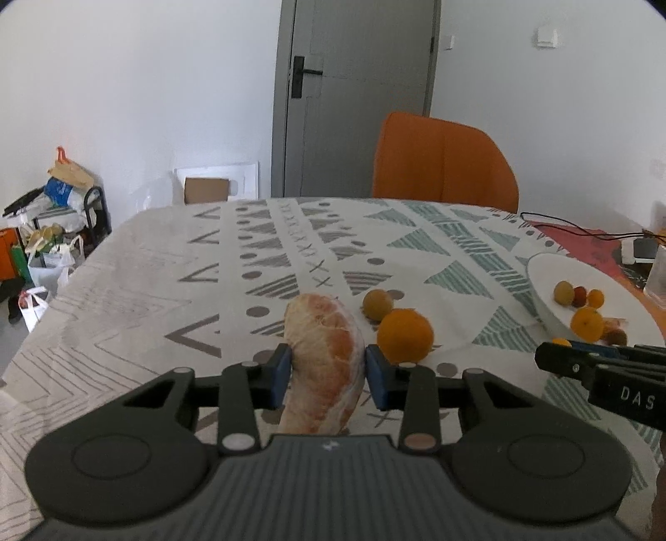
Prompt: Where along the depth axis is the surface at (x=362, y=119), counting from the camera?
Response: 1.541 meters

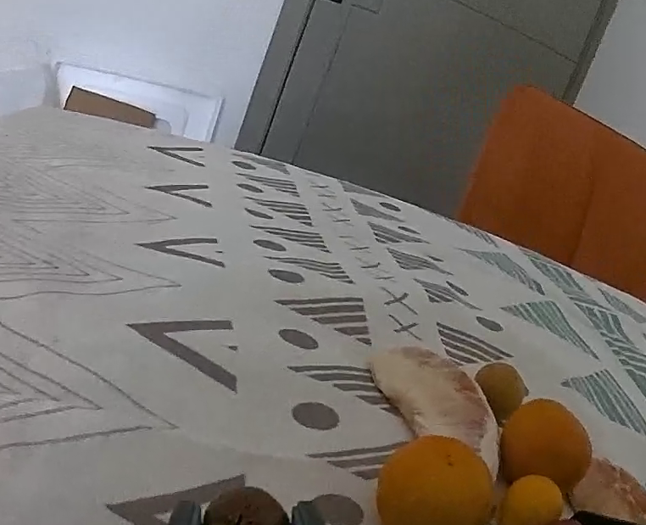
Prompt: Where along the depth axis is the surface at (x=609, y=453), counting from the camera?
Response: 0.299 meters

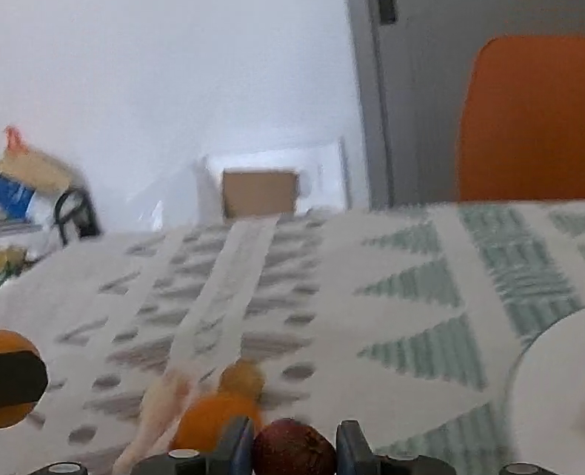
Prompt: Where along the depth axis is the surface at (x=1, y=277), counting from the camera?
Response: 1.745 meters

